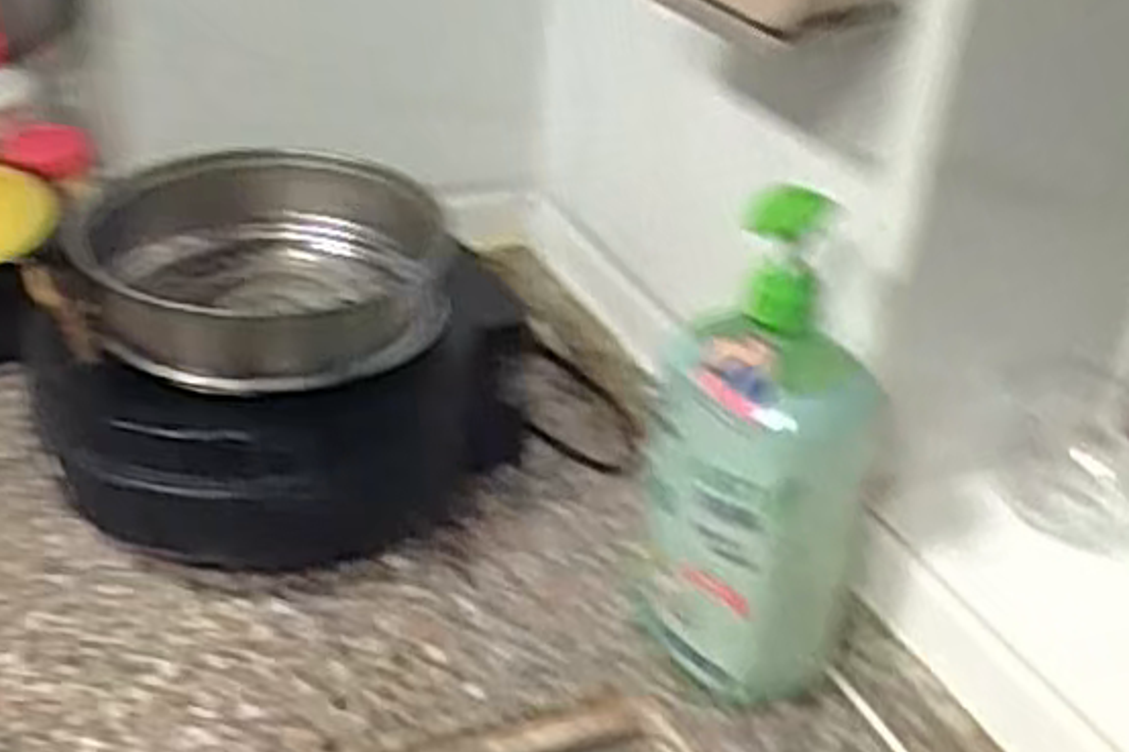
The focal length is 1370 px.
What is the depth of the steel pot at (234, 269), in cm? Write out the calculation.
Edges: (71, 267), (456, 245)
Physical size ≈ 24.3 cm
Apparent size = sqrt((456 - 71)^2 + (267 - 245)^2) = 386 px
Depth = focal length * physical size / apparent size = 1370 * 24.3 / 386 = 86.2 cm
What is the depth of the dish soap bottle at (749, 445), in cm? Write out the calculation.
Edges: (809, 187), (713, 693)
Physical size ≈ 27.3 cm
Apparent size = sqrt((809 - 713)^2 + (693 - 187)^2) = 515 px
Depth = focal length * physical size / apparent size = 1370 * 27.3 / 515 = 72.6 cm
